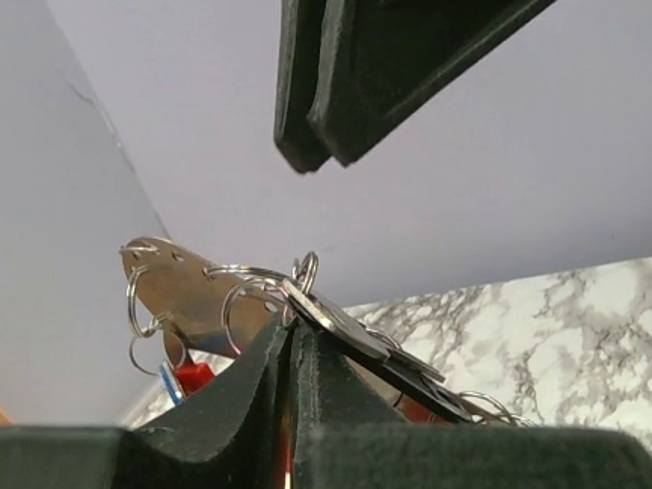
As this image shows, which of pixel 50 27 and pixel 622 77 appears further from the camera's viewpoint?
pixel 50 27

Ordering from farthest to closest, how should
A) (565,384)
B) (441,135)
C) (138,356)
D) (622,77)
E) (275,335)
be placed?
(138,356)
(441,135)
(622,77)
(565,384)
(275,335)

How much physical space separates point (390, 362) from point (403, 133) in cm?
61.2

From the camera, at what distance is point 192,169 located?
2.850 feet

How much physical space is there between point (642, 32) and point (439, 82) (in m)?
0.566

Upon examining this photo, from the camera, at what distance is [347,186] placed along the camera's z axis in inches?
31.14

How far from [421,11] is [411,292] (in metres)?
0.712

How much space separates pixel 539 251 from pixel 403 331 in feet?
0.653

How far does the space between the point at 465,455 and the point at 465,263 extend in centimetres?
76.8

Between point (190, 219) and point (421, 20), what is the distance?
0.811 metres

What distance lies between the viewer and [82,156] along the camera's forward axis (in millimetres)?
824

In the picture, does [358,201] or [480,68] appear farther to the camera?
[358,201]

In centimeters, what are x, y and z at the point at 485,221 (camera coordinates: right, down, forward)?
(20.0, -2.9, 74.3)

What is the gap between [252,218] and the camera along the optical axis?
87.1 centimetres

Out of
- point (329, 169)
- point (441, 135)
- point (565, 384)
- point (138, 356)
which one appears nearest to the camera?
point (565, 384)

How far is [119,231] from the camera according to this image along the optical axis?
85.9 centimetres

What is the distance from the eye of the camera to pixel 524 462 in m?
0.032

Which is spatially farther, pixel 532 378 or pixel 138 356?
pixel 138 356

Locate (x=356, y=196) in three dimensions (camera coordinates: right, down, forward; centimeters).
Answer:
(4.1, -6.3, 79.4)

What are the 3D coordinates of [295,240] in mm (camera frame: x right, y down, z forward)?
(-45, -5, 863)

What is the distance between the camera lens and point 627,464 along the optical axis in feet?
0.106

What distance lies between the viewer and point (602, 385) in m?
0.498

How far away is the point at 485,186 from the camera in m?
0.723
